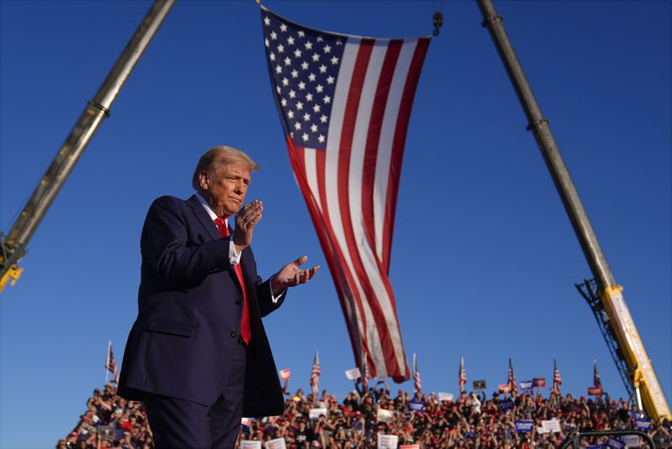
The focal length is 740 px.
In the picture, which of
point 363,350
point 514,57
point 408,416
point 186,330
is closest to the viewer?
point 186,330

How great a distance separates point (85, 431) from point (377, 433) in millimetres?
6539

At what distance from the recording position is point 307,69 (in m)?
18.2

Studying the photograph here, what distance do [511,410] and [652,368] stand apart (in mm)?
4992

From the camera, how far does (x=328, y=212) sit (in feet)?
55.9

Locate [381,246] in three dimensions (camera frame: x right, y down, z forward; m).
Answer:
(1.07, 0.52, 17.31)

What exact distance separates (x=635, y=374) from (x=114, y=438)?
1491cm

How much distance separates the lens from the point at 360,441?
1677 centimetres

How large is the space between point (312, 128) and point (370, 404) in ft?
23.6

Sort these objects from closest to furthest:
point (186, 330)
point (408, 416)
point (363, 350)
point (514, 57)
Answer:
point (186, 330), point (363, 350), point (408, 416), point (514, 57)

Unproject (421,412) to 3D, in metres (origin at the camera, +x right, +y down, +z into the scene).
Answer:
(2.31, 5.09, 20.06)

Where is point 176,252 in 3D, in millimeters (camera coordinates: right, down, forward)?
(-656, 116, 3049)

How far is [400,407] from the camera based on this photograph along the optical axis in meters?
20.3

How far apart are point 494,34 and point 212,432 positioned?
23.0 metres

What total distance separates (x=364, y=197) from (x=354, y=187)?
0.34 metres

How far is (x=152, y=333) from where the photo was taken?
3.02m

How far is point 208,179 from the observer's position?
134 inches

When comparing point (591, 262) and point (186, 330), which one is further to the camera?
point (591, 262)

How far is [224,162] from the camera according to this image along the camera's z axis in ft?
11.1

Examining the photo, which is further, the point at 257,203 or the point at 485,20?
the point at 485,20

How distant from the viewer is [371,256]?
56.4ft

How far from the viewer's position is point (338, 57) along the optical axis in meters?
18.2
